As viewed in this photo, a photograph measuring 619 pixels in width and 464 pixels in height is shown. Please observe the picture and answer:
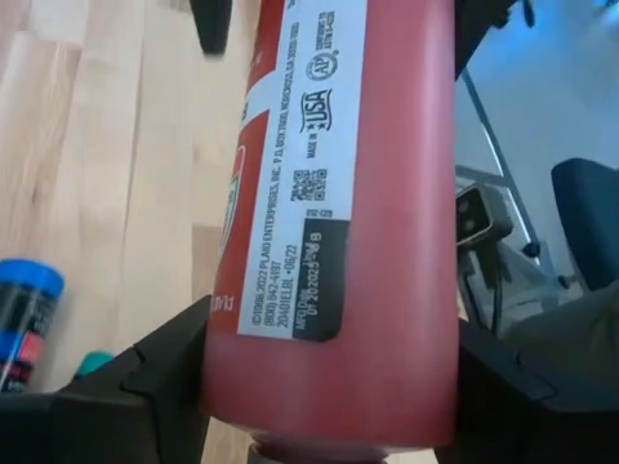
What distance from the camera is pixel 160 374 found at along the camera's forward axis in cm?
6.2

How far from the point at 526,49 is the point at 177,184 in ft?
11.390

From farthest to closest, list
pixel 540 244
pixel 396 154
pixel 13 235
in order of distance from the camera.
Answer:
pixel 540 244, pixel 13 235, pixel 396 154

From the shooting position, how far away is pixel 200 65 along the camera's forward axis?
0.361 metres

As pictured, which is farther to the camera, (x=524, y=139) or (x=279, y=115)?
(x=524, y=139)

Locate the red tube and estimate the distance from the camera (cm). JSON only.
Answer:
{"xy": [344, 258], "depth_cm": 6.8}

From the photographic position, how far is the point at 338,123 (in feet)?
0.245

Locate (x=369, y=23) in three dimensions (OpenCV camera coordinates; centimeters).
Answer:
(1.1, -4.0, 8.0)

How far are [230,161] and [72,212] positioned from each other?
0.397 feet

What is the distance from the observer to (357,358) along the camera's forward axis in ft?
0.210

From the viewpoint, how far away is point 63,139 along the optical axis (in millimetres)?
269

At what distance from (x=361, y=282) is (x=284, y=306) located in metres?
0.013

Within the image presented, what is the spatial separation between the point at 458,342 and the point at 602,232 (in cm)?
135.1

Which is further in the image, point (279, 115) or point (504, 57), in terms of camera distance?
point (504, 57)

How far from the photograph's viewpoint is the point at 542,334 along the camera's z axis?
78.9 cm

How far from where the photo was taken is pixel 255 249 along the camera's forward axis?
0.238 feet

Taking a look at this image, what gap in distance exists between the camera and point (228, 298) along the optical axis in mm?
73

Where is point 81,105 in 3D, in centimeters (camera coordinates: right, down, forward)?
(-16.3, -9.1, 28.8)
